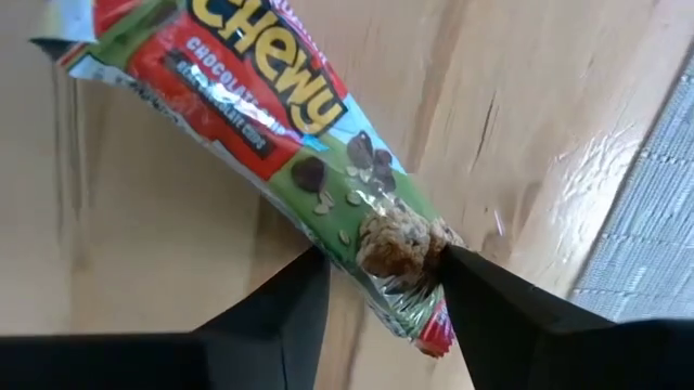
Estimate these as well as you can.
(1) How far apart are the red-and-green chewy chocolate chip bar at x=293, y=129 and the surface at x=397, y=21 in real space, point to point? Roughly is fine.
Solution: 0.04 m
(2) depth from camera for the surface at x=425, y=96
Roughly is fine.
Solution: 0.09 m
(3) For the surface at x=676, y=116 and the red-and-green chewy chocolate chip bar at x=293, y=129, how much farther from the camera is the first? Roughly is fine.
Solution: 0.03 m
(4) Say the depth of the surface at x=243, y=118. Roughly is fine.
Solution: 0.08 m
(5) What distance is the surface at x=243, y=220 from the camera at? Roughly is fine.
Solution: 0.10 m
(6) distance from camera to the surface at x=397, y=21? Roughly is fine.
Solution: 0.09 m
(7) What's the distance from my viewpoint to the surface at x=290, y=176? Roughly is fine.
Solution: 0.08 m
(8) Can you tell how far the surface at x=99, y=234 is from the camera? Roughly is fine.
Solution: 0.09 m
